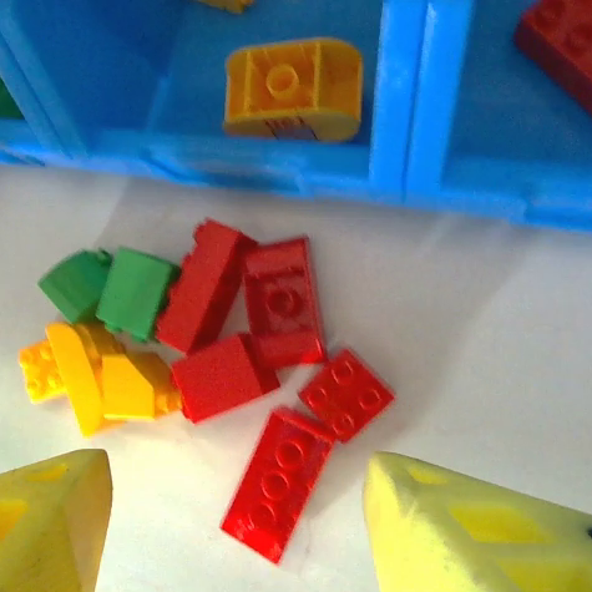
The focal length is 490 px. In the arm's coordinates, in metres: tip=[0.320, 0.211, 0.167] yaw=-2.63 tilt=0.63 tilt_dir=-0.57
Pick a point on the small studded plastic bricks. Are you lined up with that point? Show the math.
Small studded plastic bricks: at (284, 299)
Where the gripper would land, going straight down: (331, 397)
Error right in the image ≈ -0.022 m
Error up in the image ≈ 0.044 m
Image right, in the arm's axes = (cos(yaw), sin(yaw)) = (cos(-2.63), sin(-2.63)) = (-0.872, -0.490)
Image up, in the arm's axes = (-sin(yaw), cos(yaw)) = (0.490, -0.872)
Move = error right · image right + error up · image up = -0.022 · (-0.872, -0.490) + 0.044 · (0.490, -0.872) = (0.041, -0.028) m
Target = tip + move = (0.320, 0.211) + (0.041, -0.028) = (0.361, 0.183) m
Distance to move = √(0.041² + (-0.028)²) = 0.050 m
Lined up (within 0.02 m)? 0.050 ≥ 0.02, so no
